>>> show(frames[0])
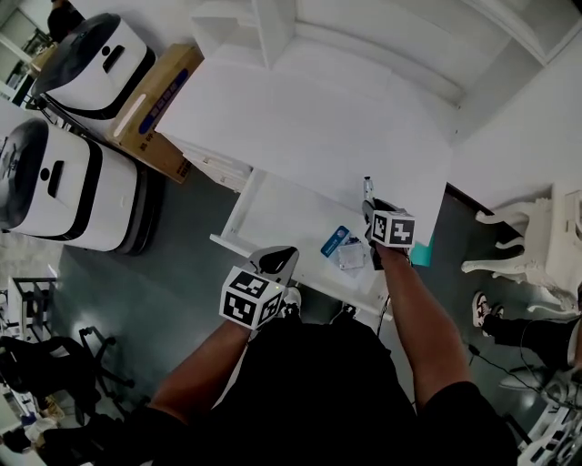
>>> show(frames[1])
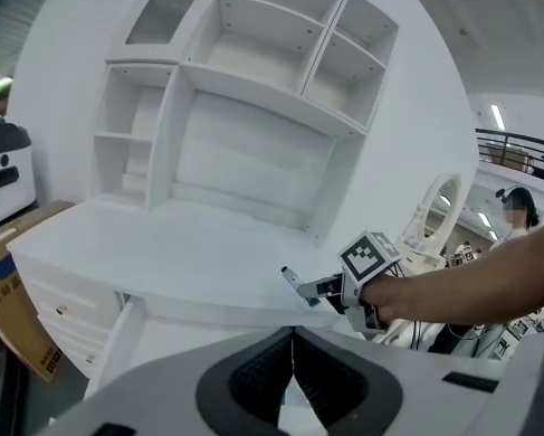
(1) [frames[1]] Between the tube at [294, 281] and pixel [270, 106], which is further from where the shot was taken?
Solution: The more distant is pixel [270, 106].
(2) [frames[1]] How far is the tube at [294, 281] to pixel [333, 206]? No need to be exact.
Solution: Best guess: 46cm.
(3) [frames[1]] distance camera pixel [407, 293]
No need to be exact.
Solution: Roughly 18cm from the viewpoint.
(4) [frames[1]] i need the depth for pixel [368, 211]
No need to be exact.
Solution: The depth is 99cm.
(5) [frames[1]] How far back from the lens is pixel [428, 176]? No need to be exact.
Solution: It's about 98cm away.
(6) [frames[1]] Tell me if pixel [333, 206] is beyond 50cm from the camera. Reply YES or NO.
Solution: YES
